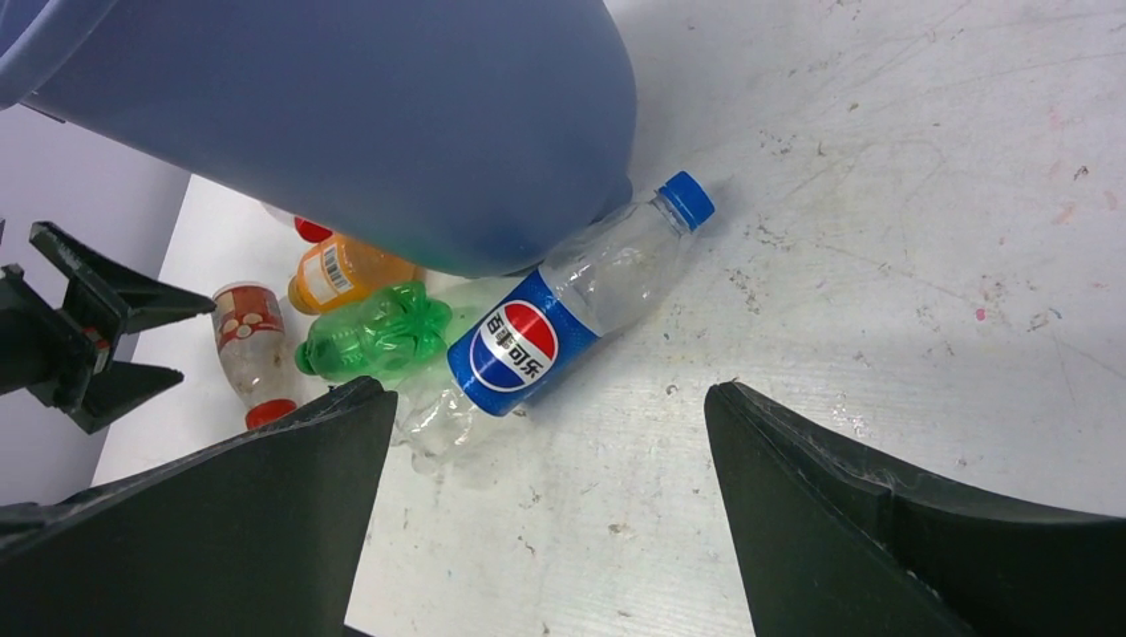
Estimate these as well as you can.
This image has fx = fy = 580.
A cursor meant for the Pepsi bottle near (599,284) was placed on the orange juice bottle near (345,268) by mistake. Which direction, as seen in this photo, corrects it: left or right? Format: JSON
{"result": "right"}

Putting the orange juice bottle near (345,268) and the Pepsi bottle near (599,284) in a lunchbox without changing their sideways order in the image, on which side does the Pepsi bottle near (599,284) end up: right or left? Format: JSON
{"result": "right"}

